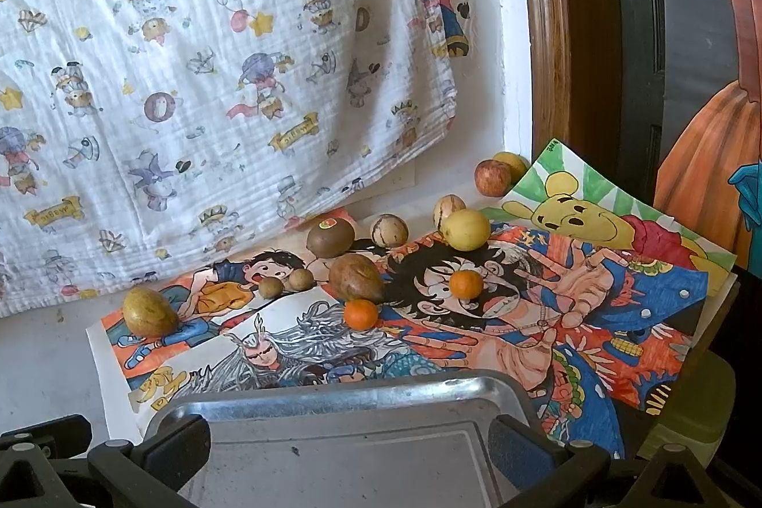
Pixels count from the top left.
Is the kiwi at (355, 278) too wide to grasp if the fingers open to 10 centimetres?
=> No.
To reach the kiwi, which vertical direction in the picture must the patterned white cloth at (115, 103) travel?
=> down
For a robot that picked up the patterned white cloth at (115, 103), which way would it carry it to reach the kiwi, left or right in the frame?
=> right
